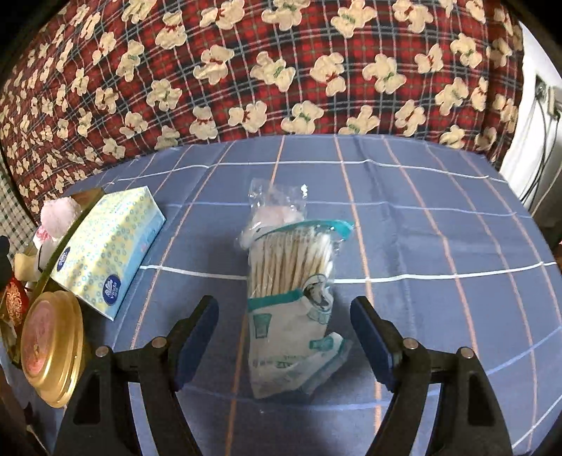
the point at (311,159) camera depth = 28.7cm.
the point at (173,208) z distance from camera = 24.2cm.
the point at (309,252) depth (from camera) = 12.6cm.
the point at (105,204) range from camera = 17.4cm.
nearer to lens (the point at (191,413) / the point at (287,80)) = The point at (191,413).
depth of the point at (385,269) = 15.9cm.
